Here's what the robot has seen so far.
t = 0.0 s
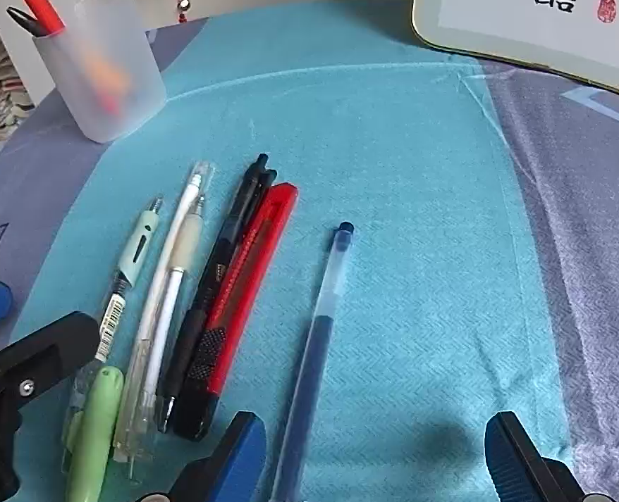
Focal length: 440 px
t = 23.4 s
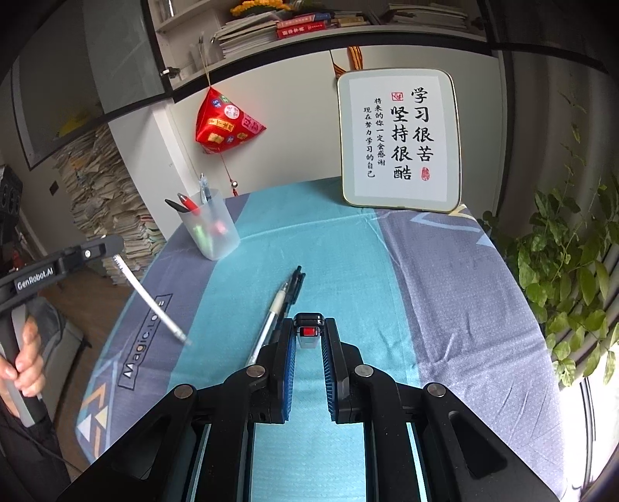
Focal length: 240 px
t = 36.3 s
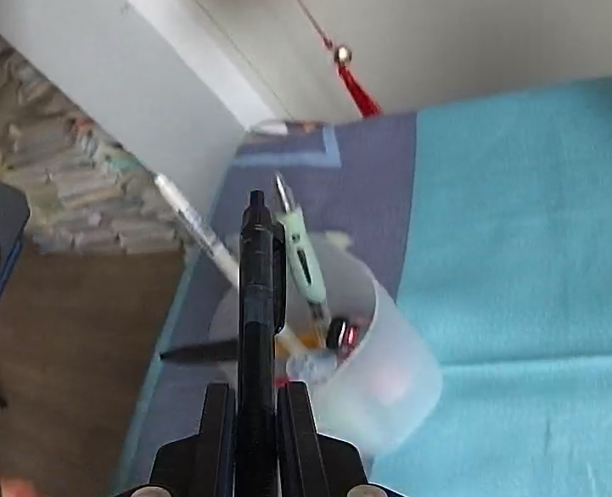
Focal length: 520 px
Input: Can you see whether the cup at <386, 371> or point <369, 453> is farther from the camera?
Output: point <369, 453>
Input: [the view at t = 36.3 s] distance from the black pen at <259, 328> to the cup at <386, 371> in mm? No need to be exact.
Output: 88 millimeters
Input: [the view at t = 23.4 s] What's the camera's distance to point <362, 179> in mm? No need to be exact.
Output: 358 millimeters
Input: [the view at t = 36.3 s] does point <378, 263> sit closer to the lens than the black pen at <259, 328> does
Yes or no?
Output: no
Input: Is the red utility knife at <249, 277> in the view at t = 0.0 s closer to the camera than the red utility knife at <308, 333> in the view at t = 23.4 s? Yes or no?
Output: no
